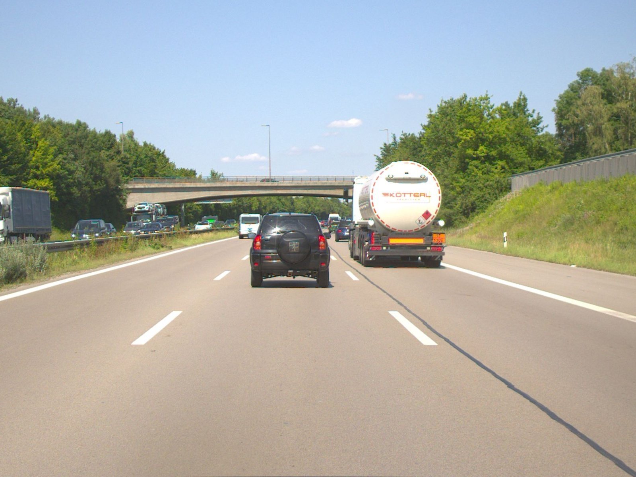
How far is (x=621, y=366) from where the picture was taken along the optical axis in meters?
14.5

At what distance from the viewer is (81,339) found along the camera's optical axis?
1711cm

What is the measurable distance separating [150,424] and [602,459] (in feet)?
11.0

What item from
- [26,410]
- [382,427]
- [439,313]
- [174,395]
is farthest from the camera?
[439,313]

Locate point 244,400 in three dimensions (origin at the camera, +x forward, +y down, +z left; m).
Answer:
(11.40, 1.35, 0.61)

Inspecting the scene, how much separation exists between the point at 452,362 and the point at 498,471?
6.46 metres

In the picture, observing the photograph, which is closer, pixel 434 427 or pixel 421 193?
pixel 434 427

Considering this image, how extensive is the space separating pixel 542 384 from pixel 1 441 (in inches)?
218

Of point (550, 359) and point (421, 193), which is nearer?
point (550, 359)

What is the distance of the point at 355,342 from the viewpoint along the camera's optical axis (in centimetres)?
1686

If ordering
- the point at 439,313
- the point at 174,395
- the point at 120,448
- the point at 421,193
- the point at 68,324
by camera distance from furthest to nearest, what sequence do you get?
the point at 421,193
the point at 439,313
the point at 68,324
the point at 174,395
the point at 120,448

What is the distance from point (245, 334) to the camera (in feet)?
58.9

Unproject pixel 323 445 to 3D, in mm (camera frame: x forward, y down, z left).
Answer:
(9091, 1373, -34)

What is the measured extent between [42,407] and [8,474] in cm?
286

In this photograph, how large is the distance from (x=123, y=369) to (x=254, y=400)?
8.60 ft

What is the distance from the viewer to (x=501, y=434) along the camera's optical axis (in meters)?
9.71

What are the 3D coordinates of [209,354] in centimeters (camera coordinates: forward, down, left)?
(1535, 130, 122)

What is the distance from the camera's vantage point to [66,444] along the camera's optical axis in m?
9.09

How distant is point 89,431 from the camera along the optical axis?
9.64 meters

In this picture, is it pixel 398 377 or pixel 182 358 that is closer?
pixel 398 377

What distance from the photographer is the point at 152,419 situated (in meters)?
10.3

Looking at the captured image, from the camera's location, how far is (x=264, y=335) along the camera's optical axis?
17878 mm

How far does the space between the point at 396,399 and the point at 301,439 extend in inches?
91.4
